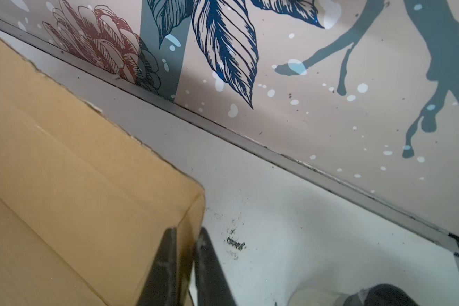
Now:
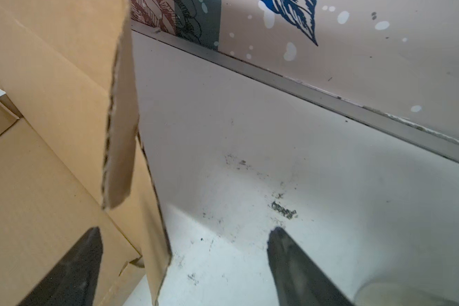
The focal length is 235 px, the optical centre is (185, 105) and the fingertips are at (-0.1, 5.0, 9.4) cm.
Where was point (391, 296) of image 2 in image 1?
[311, 298]
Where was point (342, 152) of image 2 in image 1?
[272, 192]
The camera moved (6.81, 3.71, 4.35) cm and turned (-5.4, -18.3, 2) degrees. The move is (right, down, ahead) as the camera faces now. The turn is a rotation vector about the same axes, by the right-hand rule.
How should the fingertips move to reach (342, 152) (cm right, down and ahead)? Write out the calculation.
Same point in image 1: (272, 192)
Lens distortion: small
Without the rotation = (272, 192) rotated by (5.4, 18.3, -2) degrees = (371, 177)
Disparity in x = 371 - 342 = 29 px
Pixels from centre = 371 - 185 = 186 px
Depth = (focal length * move right - pixels from centre * move ahead) / disparity = (235 * 6.81 - 186 * 4.35) / 29 = (1600.35 - 809.1) / 29 = 791.25 / 29 = 27.3 cm
Right of the camera: about 18.3 cm
Down from the camera: about 5.2 cm
Offset = (right, down, depth) - fingertips = (18.3, 5.2, 27.3) - (-0.1, 5.0, 9.4) = (18.4, 0.2, 17.9) cm
Between the fingers? no
